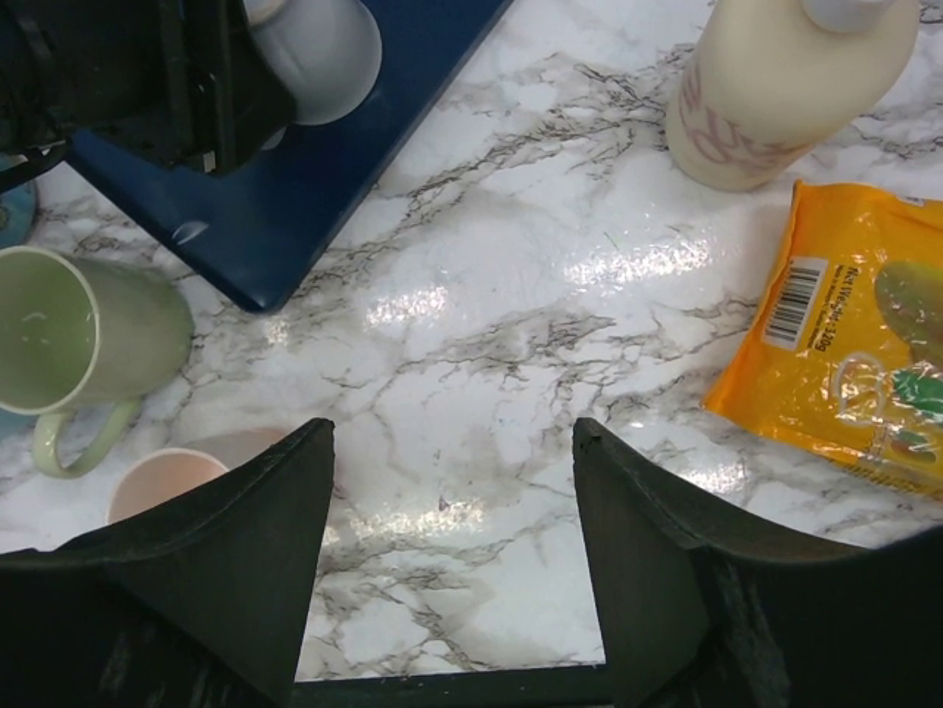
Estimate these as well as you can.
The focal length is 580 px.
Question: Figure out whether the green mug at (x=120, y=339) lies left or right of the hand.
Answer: Left.

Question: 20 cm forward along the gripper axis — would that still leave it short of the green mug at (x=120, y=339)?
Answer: No.

